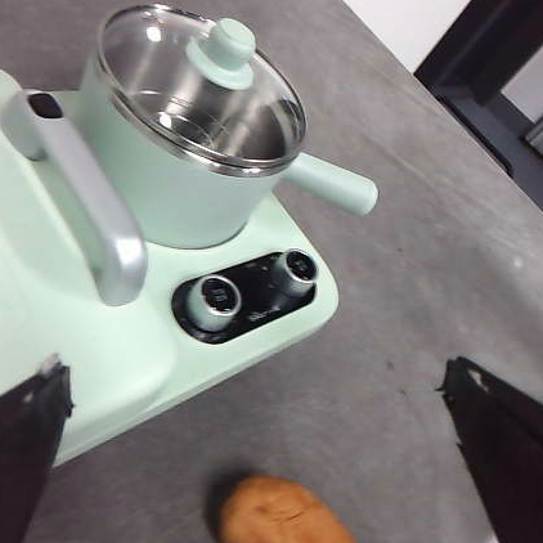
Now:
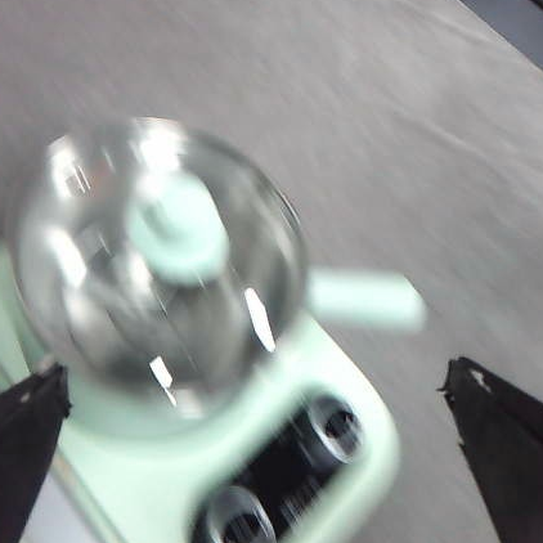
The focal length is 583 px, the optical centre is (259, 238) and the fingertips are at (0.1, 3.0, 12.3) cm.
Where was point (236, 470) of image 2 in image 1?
[217, 268]
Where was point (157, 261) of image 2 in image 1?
[203, 70]
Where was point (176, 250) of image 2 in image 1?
[219, 66]
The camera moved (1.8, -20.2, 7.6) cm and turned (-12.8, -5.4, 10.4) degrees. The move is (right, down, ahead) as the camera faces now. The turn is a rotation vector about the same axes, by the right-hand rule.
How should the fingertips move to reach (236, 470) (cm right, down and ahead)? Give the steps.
Same point in image 1: (217, 268)
Lens distortion: small
Corrected for the turn = (217, 268) rotated by (12.8, 5.4, -10.4) degrees = (266, 140)
Disparity in y = 140 - 470 = -330 px
Pixels from centre = 140 - 238 = -98 px
Depth = (focal length · move down - pixels from centre · move ahead) / disparity = (583 · (-20.2) - (-98) · 7.6) / (-330) = (-11776.6 - (-744.8)) / (-330) = -11031.8 / (-330) = 33.4 cm
Right of the camera = (x - centre x) · depth / focal length = (236 - 259) · 33.4 / 583 = -1.3 cm
Down from the camera = (y - centre y) · depth / focal length = (470 - 238) · 33.4 / 583 = 13.3 cm
Offset = (right, down, depth) - fingertips = (-1.3, 13.3, 33.4) - (0.1, 3.0, 12.3) = (-1.4, 10.3, 21.1) cm
Between the fingers? no
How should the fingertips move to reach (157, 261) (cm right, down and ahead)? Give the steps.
Same point in image 1: (203, 70)
Lens distortion: small
Corrected for the turn = (203, 70) rotated by (12.8, 5.4, -10.4) degrees = (211, -71)
Disparity in y = -71 - 261 = -332 px
Pixels from centre = -71 - 238 = -309 px
Depth = (focal length · move down - pixels from centre · move ahead) / disparity = (583 · (-20.2) - (-309) · 7.6) / (-332) = (-11776.6 - (-2348.4)) / (-332) = -9428.2 / (-332) = 28.4 cm
Right of the camera = (x - centre x) · depth / focal length = (157 - 259) · 28.4 / 583 = -5.0 cm
Down from the camera = (y - centre y) · depth / focal length = (261 - 238) · 28.4 / 583 = 1.1 cm
Offset = (right, down, depth) - fingertips = (-5.0, 1.1, 28.4) - (0.1, 3.0, 12.3) = (-5.1, -1.9, 16.1) cm
Between the fingers? no
